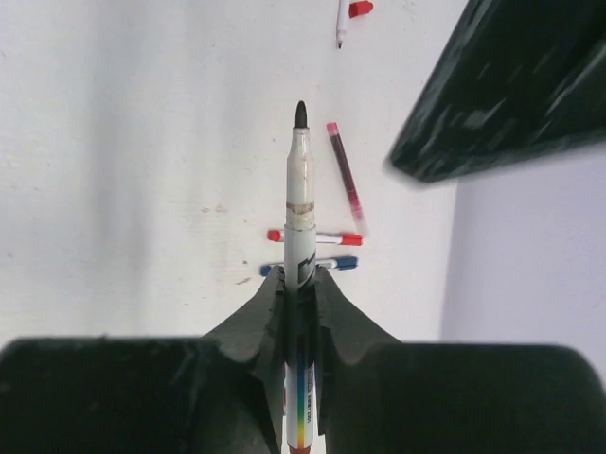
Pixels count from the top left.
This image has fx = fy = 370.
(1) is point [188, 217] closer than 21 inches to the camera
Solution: Yes.
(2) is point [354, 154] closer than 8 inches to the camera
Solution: No.
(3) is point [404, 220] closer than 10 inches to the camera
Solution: No.
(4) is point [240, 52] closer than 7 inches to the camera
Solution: No.
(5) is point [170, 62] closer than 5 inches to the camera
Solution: No.
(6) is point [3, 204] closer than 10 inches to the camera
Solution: Yes.
